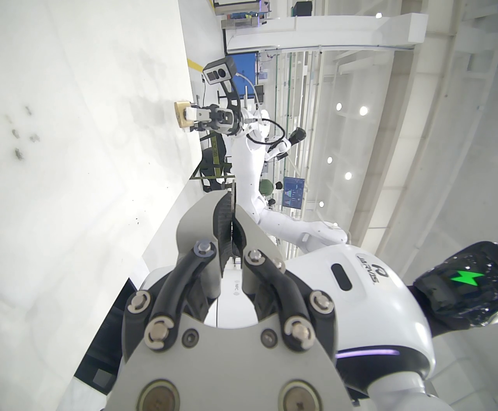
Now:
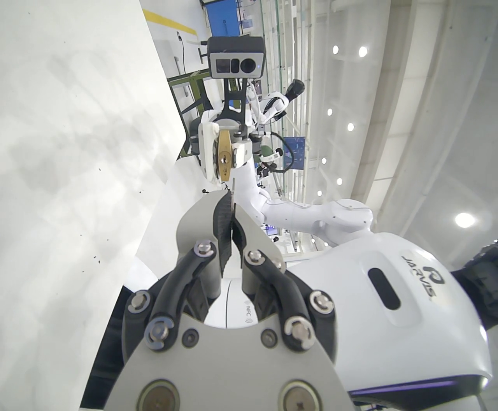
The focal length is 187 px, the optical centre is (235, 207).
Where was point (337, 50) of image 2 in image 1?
[340, 107]
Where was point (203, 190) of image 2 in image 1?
hidden
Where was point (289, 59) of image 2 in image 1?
[296, 110]
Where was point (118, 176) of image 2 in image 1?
[156, 170]
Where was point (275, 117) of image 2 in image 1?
[278, 157]
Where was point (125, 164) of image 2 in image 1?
[161, 163]
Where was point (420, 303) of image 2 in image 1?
[366, 286]
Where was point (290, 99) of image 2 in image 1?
[292, 143]
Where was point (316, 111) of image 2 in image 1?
[317, 158]
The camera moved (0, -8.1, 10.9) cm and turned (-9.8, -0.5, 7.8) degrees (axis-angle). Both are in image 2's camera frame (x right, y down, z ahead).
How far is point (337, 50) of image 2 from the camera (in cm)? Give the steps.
Match in image 1: (340, 107)
Lens distortion: too large to triangulate
Depth ≈ 401.8 cm
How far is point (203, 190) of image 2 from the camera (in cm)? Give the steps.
Match in image 1: hidden, so can't triangulate
Depth ≈ 287.7 cm
